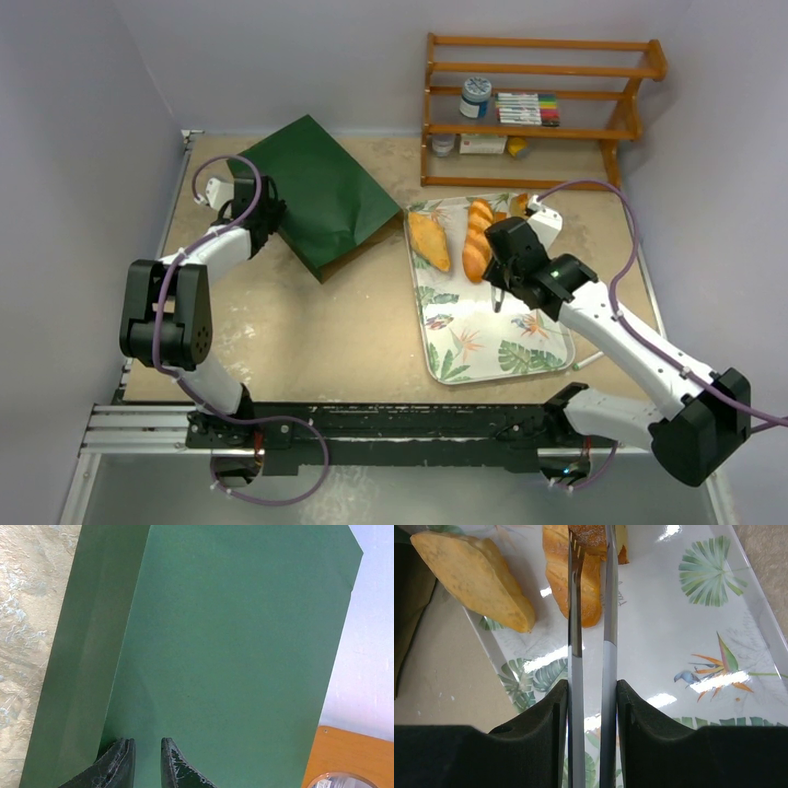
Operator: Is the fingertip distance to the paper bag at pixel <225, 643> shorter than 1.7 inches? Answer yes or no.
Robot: No
